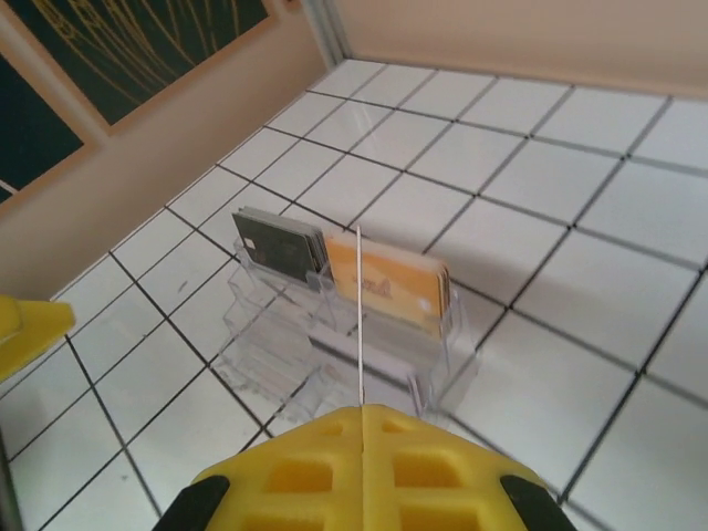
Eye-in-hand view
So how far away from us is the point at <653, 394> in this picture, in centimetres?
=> 27.9 centimetres
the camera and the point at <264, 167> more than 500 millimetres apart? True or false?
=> True
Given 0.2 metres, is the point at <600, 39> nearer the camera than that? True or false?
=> False
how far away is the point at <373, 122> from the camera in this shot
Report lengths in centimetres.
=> 59.4 centimetres
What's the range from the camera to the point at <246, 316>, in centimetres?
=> 44.4 centimetres
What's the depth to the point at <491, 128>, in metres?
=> 0.504 metres
